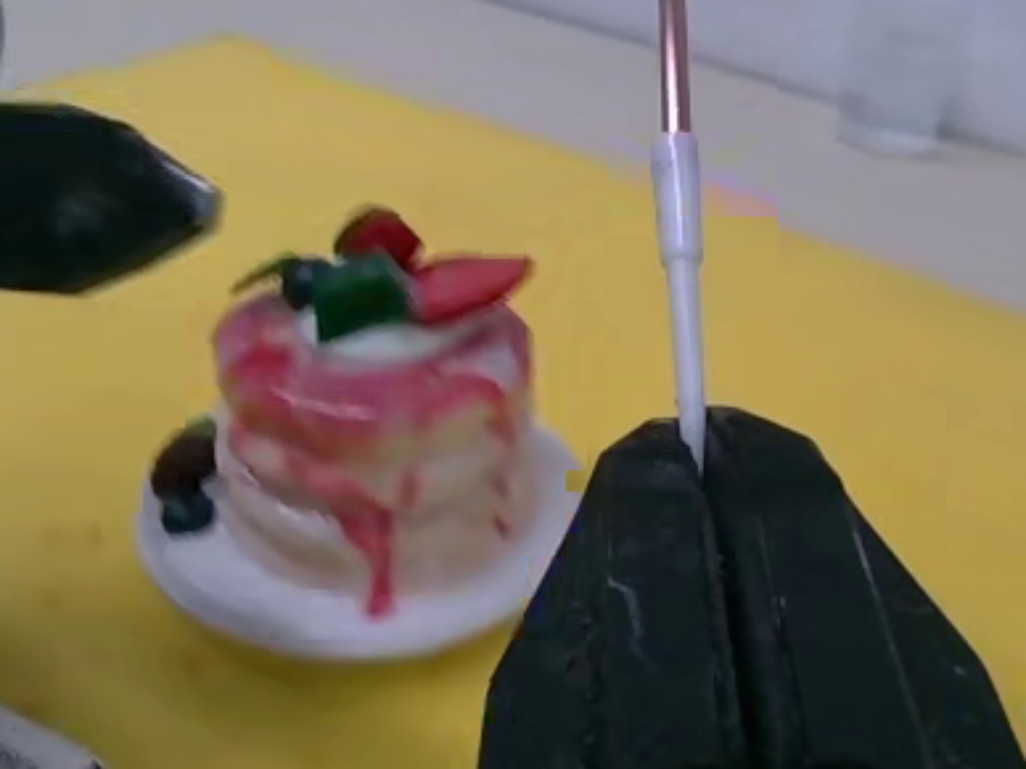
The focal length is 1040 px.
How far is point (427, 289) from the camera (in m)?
0.25
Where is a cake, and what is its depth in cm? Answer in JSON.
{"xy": [376, 371], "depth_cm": 24.2}
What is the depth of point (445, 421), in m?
0.25
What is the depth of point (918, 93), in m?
0.66
